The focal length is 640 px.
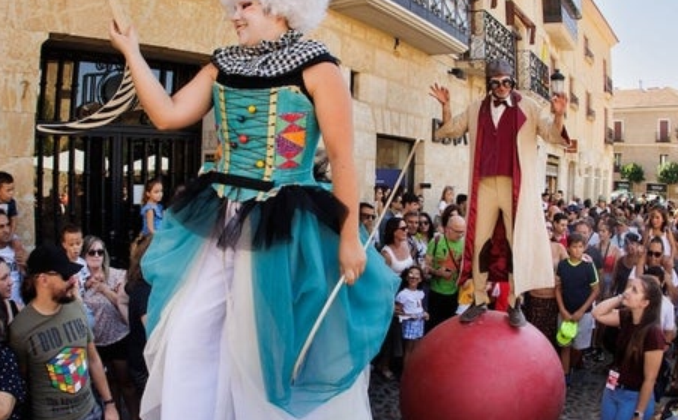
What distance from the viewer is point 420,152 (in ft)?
42.7

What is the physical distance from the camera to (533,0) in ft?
70.6

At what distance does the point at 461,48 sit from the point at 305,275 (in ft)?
38.4

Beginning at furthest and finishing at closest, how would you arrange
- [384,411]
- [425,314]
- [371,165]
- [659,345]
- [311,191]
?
[371,165] > [425,314] > [384,411] > [659,345] > [311,191]

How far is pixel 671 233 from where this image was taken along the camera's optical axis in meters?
7.92

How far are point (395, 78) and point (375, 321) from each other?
1032cm

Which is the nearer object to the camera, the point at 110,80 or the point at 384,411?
the point at 384,411

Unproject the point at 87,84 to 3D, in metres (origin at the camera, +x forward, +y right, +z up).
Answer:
(7.79, -3.08, 1.53)

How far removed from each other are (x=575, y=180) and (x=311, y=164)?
27493mm

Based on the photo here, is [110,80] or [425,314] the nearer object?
[425,314]

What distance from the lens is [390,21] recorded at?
11.0 meters

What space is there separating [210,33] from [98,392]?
17.7 ft

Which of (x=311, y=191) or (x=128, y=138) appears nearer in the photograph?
(x=311, y=191)

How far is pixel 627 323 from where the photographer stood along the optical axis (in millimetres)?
4238

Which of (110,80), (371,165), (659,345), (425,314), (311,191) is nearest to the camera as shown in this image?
(311,191)

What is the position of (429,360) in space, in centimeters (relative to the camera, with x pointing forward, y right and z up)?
(407, 58, -96)

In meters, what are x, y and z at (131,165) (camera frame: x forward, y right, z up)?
(8.27, -2.70, 0.57)

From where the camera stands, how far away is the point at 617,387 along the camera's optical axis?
13.5ft

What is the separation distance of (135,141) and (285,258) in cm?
685

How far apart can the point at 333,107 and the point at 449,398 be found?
93.6 inches

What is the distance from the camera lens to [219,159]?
229cm

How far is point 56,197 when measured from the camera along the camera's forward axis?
7577mm

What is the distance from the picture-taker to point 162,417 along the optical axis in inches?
79.5
